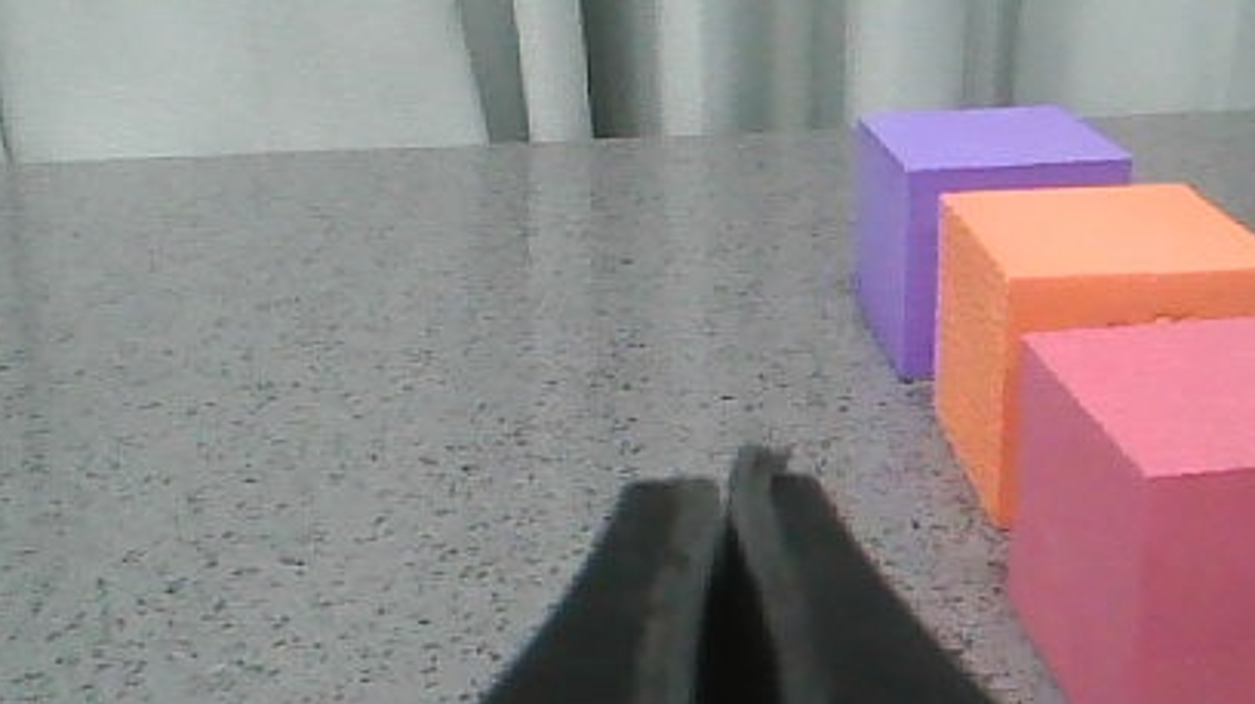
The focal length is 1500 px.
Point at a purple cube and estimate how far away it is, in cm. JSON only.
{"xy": [915, 155], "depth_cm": 40.2}
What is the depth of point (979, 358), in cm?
33.7
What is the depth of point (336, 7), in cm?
63.0
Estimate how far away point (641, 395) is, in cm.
40.0
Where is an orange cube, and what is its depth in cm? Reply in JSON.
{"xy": [1031, 256], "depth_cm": 32.2}
